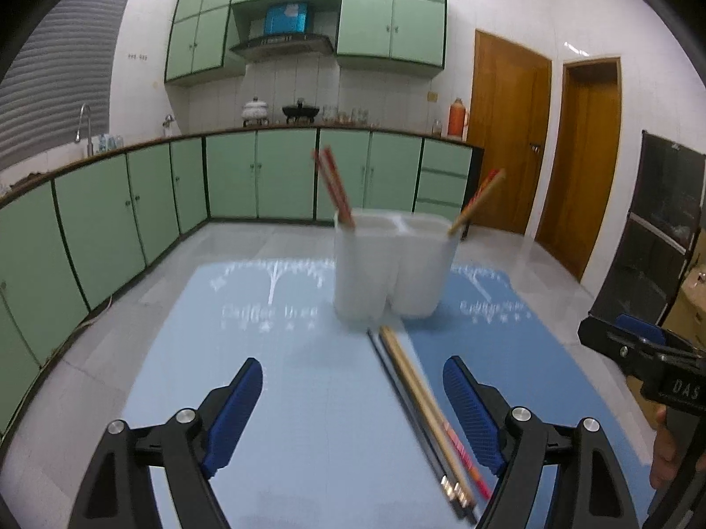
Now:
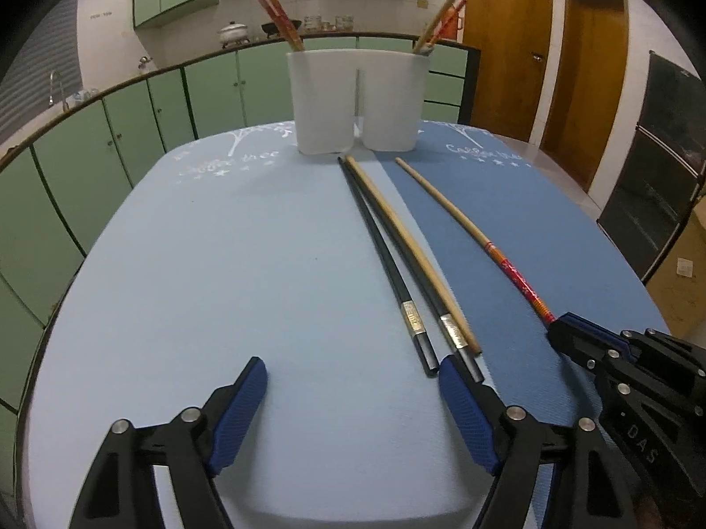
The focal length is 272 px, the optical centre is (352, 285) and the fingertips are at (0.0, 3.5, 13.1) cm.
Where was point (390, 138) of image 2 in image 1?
[416, 307]
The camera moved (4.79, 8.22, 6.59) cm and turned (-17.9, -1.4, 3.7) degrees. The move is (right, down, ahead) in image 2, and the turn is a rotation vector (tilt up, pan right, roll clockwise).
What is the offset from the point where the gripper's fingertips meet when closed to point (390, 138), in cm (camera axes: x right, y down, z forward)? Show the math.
In image 1: (416, 307)
Lens distortion: too large to triangulate
Depth ≈ 27.5 cm
Right of the camera ≈ 4.4 cm
Down from the camera ≈ -16.8 cm
From the fingertips = (right, down, depth) − fingertips = (4.4, -16.8, 27.5) − (0.0, 3.5, 13.1) = (4.4, -20.3, 14.4) cm
If I closed now, would that point be between the fingertips? no
